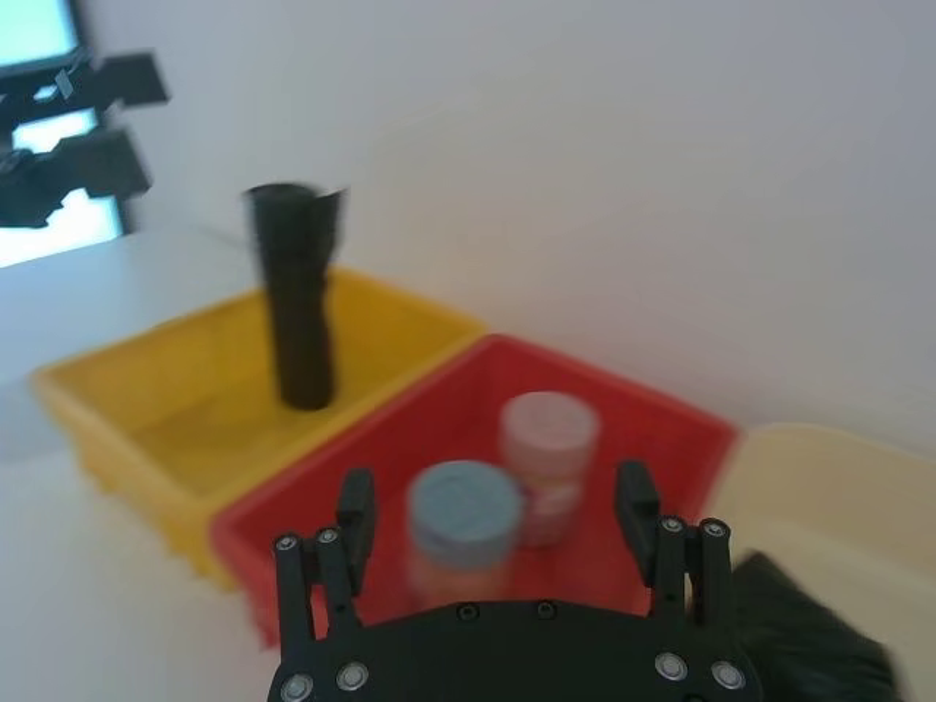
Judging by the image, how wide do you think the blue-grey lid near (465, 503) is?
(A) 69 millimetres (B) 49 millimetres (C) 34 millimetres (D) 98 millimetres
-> B
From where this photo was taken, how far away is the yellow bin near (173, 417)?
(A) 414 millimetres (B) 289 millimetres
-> A
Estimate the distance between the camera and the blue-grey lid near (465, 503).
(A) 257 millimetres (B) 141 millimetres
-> A
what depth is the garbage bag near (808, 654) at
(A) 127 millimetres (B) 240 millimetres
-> B
